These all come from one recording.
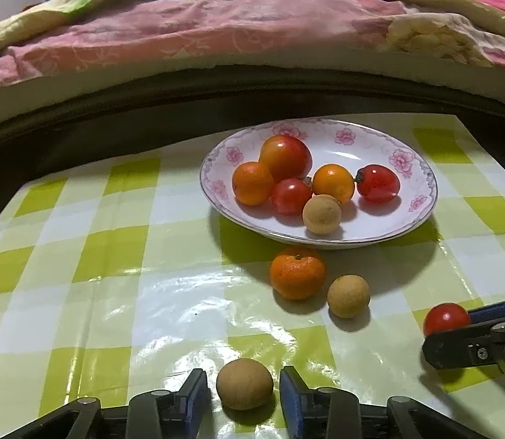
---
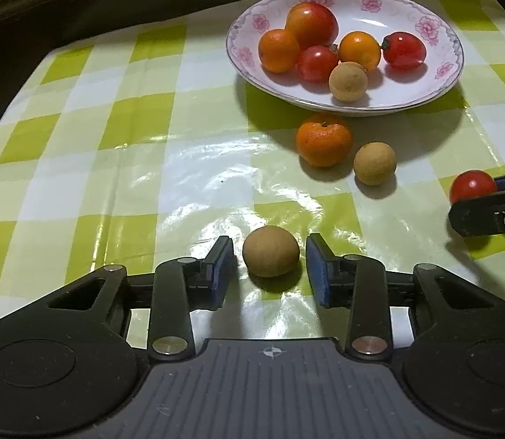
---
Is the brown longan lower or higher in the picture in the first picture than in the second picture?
lower
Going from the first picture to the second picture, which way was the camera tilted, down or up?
down
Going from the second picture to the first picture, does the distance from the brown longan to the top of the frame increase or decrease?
increase
